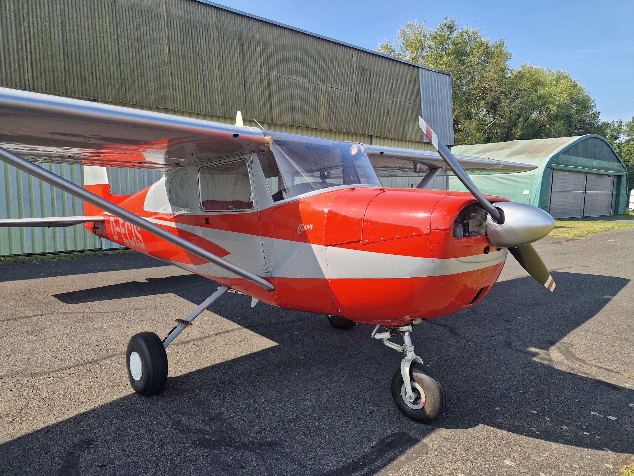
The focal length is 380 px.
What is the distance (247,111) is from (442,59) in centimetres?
3179

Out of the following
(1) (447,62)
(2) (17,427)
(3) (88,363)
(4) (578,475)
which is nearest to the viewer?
(4) (578,475)

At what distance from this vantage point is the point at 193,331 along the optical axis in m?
4.70

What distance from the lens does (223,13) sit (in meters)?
11.4

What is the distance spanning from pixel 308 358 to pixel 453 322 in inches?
88.6

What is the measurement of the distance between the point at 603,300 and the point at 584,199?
2261 centimetres

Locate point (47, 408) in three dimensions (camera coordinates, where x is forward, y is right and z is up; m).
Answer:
(2.90, -2.06, -1.31)

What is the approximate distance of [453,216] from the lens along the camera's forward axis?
89.0 inches

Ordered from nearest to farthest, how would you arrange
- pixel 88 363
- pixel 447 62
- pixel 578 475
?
pixel 578 475, pixel 88 363, pixel 447 62

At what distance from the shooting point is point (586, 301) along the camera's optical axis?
6027 millimetres

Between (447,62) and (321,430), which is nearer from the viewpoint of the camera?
(321,430)

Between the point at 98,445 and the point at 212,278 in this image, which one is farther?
the point at 212,278

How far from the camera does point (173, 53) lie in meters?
10.6

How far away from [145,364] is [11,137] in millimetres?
2061

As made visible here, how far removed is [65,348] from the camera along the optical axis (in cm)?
405

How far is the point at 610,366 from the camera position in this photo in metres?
3.71

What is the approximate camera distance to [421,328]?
483 centimetres

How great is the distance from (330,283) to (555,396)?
211 centimetres

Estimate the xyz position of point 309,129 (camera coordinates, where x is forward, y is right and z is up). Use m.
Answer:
(13.45, -0.28, 3.83)

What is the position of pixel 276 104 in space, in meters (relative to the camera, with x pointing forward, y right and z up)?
(12.55, -1.33, 4.44)

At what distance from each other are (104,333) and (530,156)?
2278 centimetres

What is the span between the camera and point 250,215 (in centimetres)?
346

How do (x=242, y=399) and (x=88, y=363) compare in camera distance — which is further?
(x=88, y=363)
